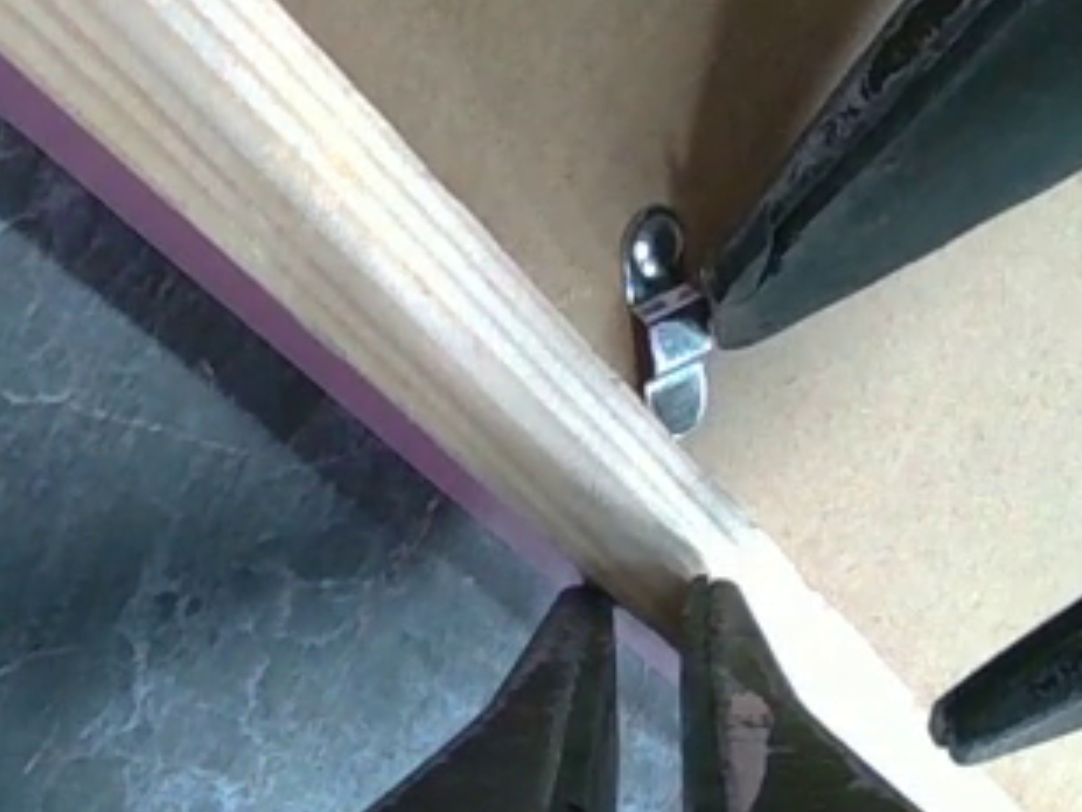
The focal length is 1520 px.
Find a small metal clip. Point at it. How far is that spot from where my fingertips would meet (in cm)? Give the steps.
Where the fingertips would meet: pixel (640, 614), depth ≈ 14.9 cm
Small metal clip: pixel (653, 260), depth ≈ 14.5 cm
Ahead = object depth − fingertip depth = 14.5 − 14.9 = -0.4 cm
Right of the fingertips ≈ 0.1 cm
Down from the fingertips ≈ -3.4 cm
Straight-line distance = √(ahead² + right² + down²) = √((-0.4)² + 0.1² + (-3.4)²) = 3.4 cm
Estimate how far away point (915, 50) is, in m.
0.124
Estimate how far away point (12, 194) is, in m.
0.112
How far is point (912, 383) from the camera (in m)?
0.180
